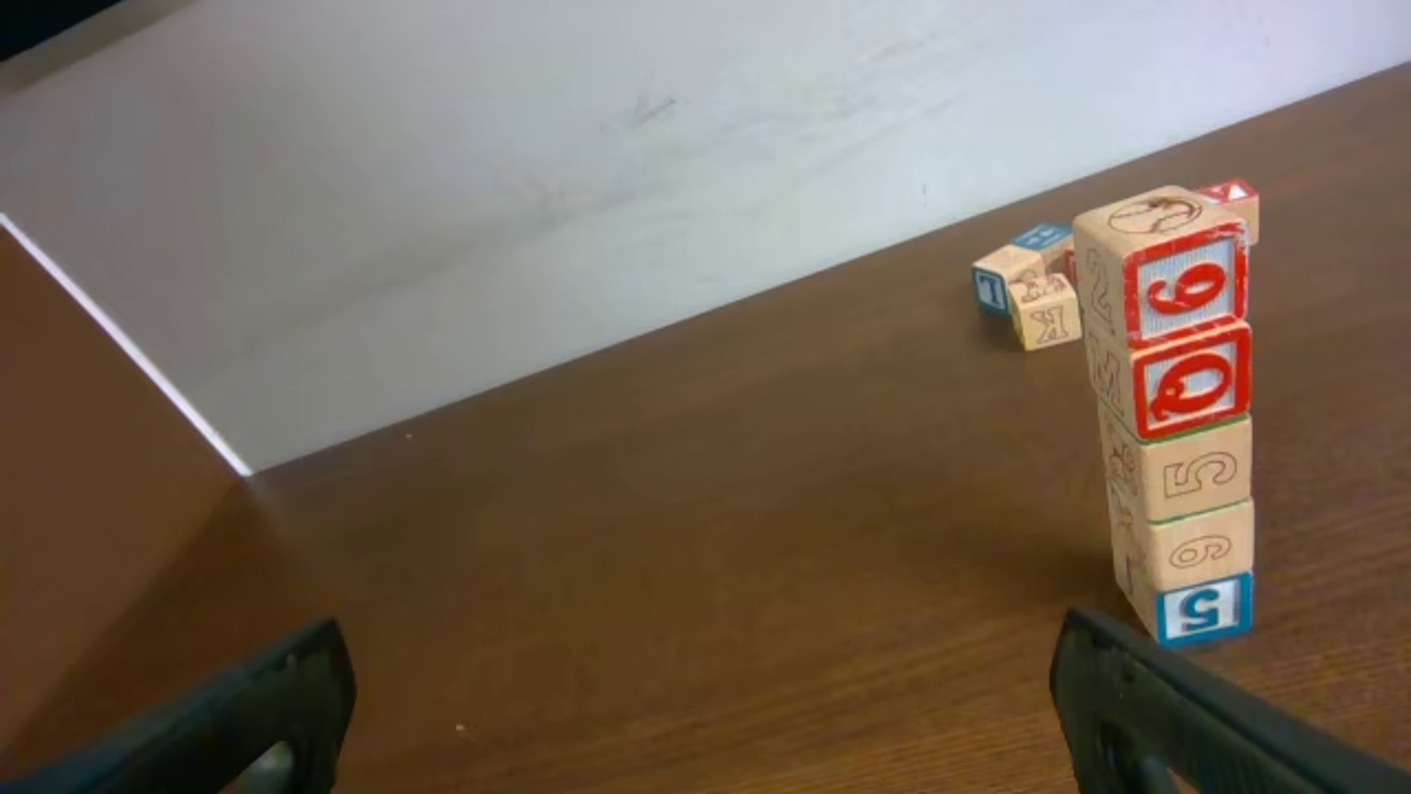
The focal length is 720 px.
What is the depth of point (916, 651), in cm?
27.4
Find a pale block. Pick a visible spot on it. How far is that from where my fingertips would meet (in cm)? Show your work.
Where the fingertips would meet: at (702, 652), depth: about 9.5 cm
Pale block: at (1041, 296), depth: about 39.5 cm
Forward = object depth - fingertip depth = 39.5 - 9.5 = 30.0 cm
Right of the fingertips: about 18.5 cm
Down from the fingertips: about -9.0 cm
Straight-line distance = sqrt(forward^2 + right^2 + down^2) = sqrt(30.0^2 + 18.5^2 + (-9.0)^2) = 36.4 cm
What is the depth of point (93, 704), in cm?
46.6
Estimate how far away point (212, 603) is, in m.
0.521
